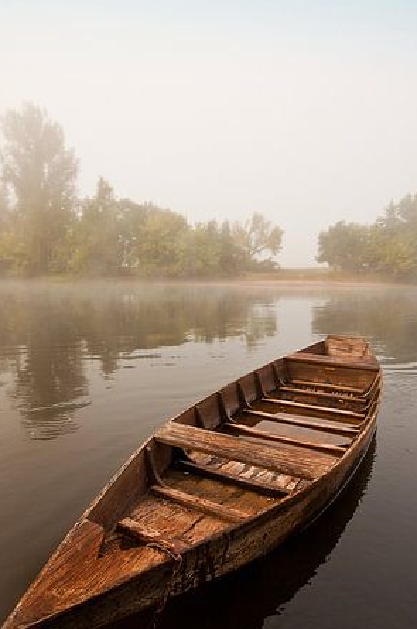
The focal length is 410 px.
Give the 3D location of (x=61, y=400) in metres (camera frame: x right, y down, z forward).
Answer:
(-4.33, 2.54, 11.68)

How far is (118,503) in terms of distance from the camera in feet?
16.6

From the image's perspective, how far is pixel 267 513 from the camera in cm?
455

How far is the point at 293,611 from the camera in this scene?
15.4 ft

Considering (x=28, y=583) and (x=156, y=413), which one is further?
(x=156, y=413)

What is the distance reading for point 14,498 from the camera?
6529 mm

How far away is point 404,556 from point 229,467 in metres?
2.76

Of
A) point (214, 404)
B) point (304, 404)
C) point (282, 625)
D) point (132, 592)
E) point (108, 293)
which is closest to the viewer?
point (132, 592)

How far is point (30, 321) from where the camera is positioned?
27012 millimetres

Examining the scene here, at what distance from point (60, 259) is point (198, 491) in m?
71.1

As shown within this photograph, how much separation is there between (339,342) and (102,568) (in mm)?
12239

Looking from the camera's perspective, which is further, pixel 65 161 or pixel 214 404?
pixel 65 161

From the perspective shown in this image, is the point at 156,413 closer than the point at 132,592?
No

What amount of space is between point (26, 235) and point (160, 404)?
211 ft

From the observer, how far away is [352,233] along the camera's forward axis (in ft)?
274

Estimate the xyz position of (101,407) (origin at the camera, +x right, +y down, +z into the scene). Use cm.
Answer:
(-302, 262, 1118)

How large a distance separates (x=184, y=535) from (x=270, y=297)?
52019 mm

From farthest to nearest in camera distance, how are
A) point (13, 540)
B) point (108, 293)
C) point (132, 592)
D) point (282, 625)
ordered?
1. point (108, 293)
2. point (13, 540)
3. point (282, 625)
4. point (132, 592)

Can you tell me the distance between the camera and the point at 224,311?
120ft

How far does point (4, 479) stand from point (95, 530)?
412 cm

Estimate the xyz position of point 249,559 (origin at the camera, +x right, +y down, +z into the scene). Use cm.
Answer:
(48, 289, 467)

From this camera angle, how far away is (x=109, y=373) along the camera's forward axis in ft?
48.4

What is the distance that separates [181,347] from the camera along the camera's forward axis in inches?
789
